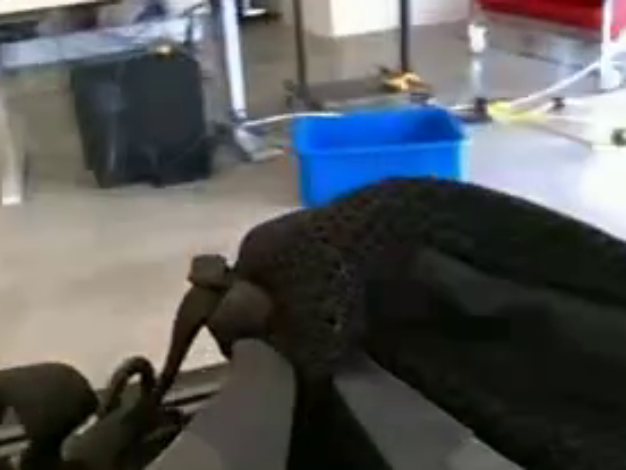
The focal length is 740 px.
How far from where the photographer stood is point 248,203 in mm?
2891

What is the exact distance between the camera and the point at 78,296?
89.32 inches

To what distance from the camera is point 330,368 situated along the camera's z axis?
0.324 feet

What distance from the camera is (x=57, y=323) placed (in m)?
2.113

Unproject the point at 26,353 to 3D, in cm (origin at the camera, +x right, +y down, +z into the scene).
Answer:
(-81.0, 33.2, 197.9)

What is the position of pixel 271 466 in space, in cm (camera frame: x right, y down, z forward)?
(-0.4, 2.2, 6.8)

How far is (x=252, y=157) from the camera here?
331.1 centimetres

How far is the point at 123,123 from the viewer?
2939mm

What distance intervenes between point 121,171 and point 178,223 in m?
0.447

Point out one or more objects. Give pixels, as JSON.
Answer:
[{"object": "blue bin", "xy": [386, 150]}]

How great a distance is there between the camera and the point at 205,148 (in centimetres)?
301.1

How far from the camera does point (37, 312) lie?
7.179 ft
